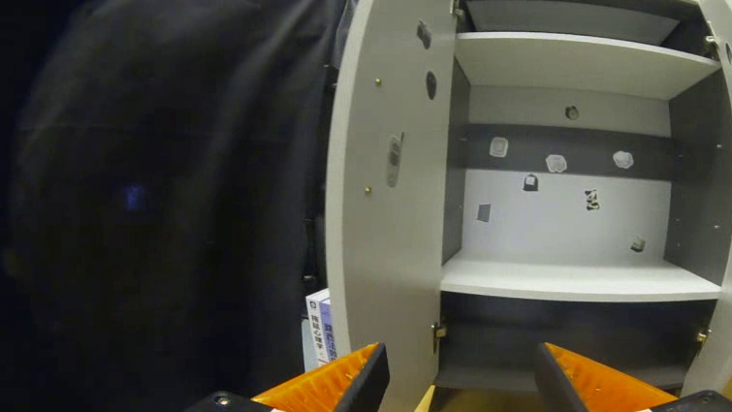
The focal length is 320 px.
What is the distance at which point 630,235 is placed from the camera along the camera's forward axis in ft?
1.604

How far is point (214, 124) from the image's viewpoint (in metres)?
0.604

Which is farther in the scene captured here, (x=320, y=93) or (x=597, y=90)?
(x=320, y=93)

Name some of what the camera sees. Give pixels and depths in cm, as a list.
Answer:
- cabinet (572, 249): 55.4 cm
- small box (319, 325): 55.7 cm

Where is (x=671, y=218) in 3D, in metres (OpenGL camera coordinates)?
(0.641, -0.027, -0.422)

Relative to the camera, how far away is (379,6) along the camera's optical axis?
20.9cm

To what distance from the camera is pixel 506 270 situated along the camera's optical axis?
0.467 meters

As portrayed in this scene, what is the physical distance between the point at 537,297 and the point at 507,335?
0.259 m

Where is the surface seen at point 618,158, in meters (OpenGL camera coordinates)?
(0.531, 0.126, -0.497)

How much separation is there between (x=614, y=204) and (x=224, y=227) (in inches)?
34.58

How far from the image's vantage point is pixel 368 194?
23.3cm

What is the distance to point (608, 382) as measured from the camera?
0.072 metres

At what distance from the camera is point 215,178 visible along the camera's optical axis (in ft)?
2.076

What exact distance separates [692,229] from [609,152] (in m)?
0.270

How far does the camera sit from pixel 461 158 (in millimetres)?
602

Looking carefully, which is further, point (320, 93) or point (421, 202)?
point (320, 93)

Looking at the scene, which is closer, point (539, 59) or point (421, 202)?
point (421, 202)

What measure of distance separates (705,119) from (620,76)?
7.97 inches
